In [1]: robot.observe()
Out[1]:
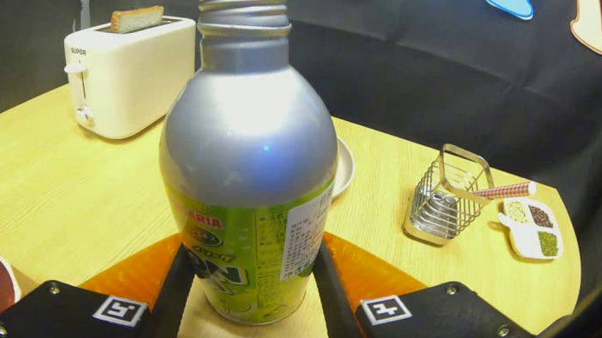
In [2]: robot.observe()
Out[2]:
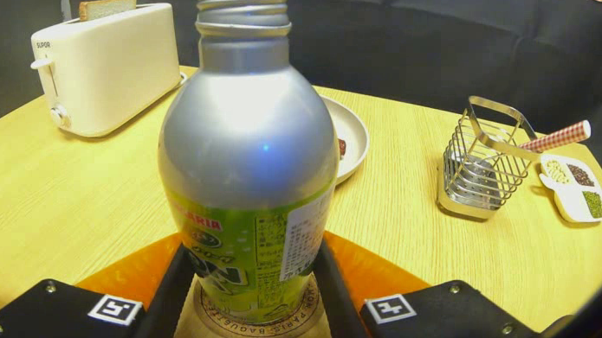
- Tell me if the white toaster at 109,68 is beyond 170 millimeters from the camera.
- Yep
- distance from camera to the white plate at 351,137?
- Maybe 311 millimeters.
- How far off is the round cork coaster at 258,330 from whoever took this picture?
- The camera is 147 millimeters from the round cork coaster at 258,330.
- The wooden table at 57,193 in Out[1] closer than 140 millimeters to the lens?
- Nope
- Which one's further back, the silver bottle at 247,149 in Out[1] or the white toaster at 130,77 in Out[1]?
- That would be the white toaster.
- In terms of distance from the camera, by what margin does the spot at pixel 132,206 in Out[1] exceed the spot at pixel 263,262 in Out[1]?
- 168 millimeters.
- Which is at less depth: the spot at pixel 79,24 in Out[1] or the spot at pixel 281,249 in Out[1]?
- The spot at pixel 281,249 in Out[1] is closer.
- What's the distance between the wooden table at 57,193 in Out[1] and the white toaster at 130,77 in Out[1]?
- I get 198 millimeters.
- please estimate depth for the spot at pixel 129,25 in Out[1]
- Around 307 millimeters.
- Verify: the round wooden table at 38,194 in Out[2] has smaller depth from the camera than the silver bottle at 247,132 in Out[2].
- Nope
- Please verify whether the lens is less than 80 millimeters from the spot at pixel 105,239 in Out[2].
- Nope
